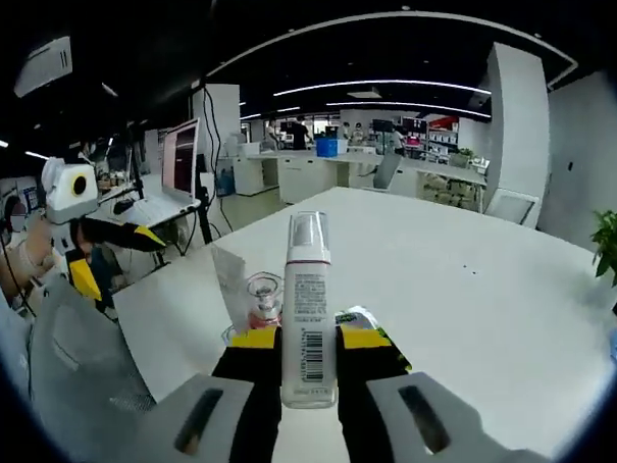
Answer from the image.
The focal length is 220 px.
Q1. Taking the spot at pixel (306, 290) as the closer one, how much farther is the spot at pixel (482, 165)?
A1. 3082 millimeters

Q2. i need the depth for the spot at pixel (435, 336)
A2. 280 millimeters

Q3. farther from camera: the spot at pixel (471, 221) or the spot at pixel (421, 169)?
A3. the spot at pixel (421, 169)

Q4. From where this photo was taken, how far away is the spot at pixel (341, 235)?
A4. 642 millimeters

